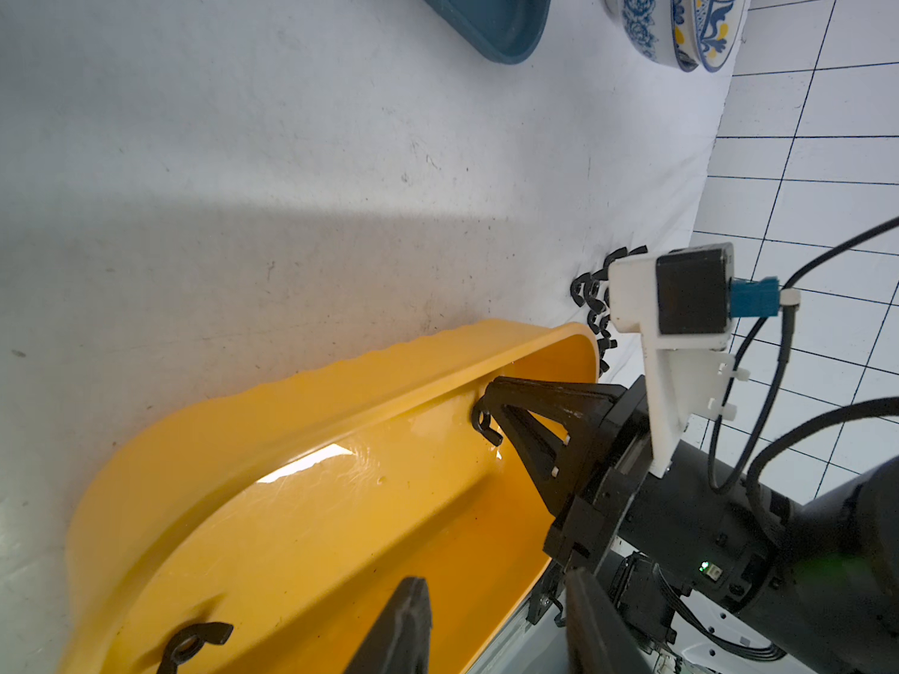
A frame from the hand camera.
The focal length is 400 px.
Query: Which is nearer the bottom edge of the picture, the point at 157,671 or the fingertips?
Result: The point at 157,671 is closer to the bottom edge than the fingertips.
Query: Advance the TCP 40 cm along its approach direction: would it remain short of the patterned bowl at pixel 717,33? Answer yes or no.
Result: No.
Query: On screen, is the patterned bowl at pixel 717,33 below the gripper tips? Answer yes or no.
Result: No.
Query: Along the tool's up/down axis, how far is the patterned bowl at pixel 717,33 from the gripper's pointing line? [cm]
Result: Nudge it 14.5 cm up.
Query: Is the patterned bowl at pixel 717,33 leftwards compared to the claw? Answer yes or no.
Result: No.
